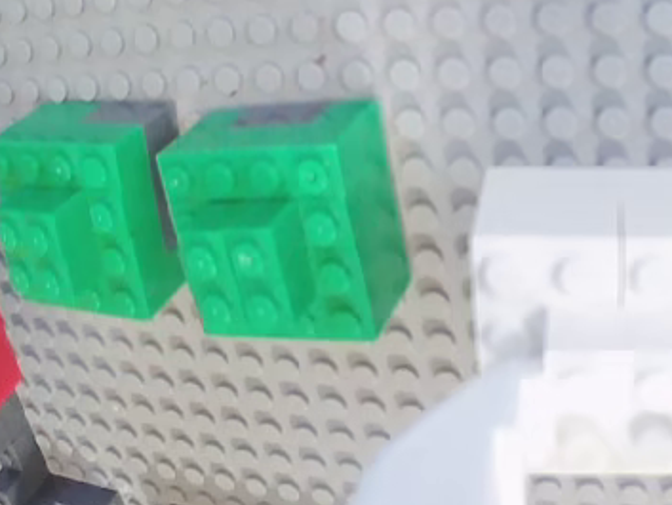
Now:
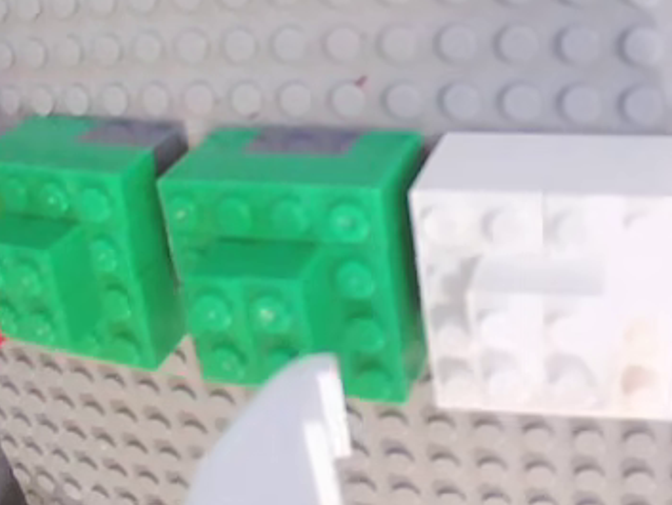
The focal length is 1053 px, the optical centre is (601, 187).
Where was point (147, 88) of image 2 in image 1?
[145, 75]
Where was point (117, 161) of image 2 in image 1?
[113, 133]
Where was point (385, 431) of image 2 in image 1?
[358, 381]
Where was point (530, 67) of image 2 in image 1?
[460, 42]
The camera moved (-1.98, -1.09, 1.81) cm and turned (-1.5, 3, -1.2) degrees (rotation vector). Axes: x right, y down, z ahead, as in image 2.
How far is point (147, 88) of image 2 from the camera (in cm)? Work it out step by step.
In image 1: (145, 75)
Lens distortion: too large to triangulate
Estimated depth ~ 14.4 cm
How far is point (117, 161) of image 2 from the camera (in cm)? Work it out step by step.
In image 1: (113, 133)
Lens distortion: too large to triangulate
Estimated depth ~ 13.0 cm
